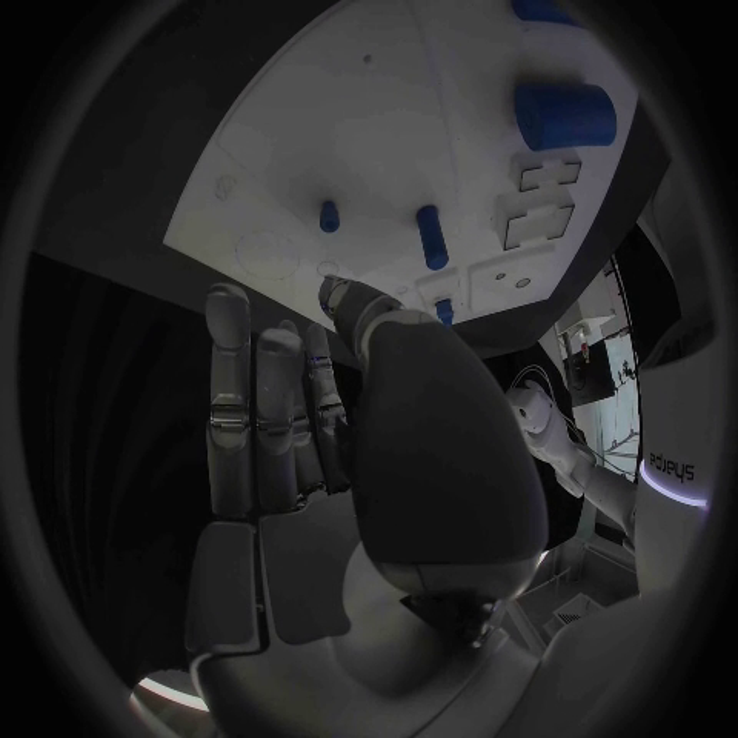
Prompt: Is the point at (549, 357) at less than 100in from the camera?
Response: Yes

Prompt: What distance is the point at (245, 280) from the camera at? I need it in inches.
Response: 7.6in

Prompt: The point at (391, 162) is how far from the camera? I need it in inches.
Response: 3.9in

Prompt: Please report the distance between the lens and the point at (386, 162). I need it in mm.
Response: 99mm

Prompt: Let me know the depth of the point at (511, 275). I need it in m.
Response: 0.212m

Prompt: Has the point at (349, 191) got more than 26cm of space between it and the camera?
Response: No

